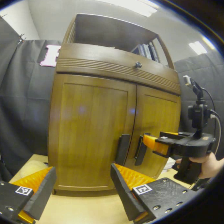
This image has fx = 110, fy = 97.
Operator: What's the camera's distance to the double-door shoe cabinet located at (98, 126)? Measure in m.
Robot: Around 0.339 m
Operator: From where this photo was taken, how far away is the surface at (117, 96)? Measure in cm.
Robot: Around 36.1 cm
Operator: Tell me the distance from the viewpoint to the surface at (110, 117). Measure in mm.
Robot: Around 353 mm
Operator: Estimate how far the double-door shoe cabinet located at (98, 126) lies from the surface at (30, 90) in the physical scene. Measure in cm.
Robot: Around 75.2 cm
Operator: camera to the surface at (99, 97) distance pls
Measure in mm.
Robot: Around 337 mm
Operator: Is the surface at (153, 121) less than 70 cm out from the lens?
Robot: Yes
